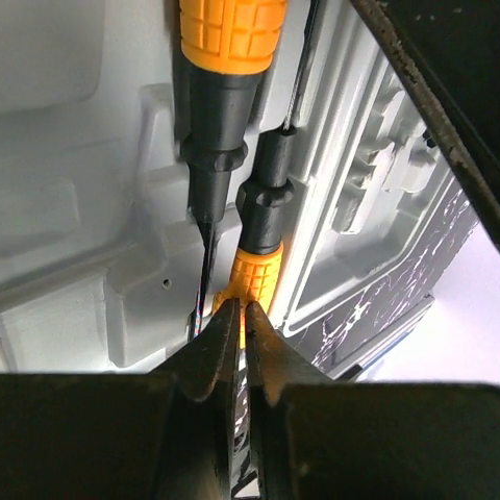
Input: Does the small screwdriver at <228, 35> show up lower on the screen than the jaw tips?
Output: No
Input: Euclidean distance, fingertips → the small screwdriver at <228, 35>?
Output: Approx. 3.7in
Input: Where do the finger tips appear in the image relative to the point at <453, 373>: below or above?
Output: Above
